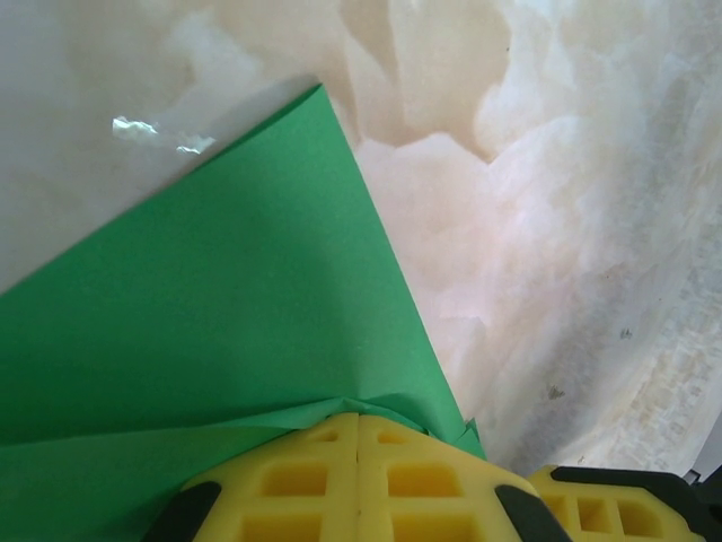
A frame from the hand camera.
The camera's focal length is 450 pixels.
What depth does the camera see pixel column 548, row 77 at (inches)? 3.7 in
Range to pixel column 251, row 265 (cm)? 6.4 cm
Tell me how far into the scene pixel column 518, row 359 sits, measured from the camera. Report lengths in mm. 131 mm
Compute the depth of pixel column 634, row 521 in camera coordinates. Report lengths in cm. 11.8 cm
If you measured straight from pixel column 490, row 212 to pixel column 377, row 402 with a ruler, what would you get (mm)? 47 mm
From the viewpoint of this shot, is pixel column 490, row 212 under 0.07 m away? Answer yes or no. No
